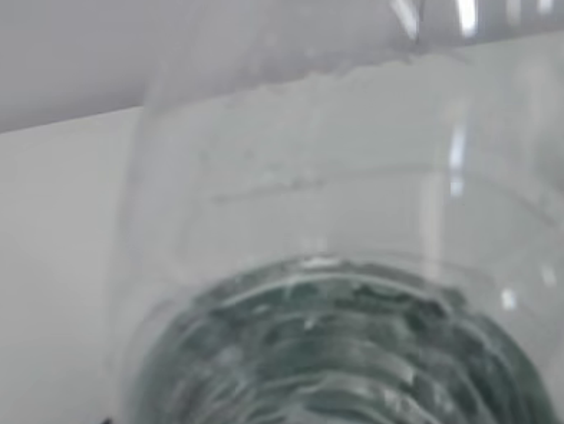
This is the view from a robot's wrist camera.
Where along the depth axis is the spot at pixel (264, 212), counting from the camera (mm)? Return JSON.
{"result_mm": 304}

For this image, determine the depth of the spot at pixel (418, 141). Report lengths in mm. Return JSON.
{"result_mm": 372}

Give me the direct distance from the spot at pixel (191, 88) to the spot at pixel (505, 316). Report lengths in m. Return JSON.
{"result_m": 0.236}

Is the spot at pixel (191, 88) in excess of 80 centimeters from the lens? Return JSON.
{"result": false}

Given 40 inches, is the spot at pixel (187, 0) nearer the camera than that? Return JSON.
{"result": true}

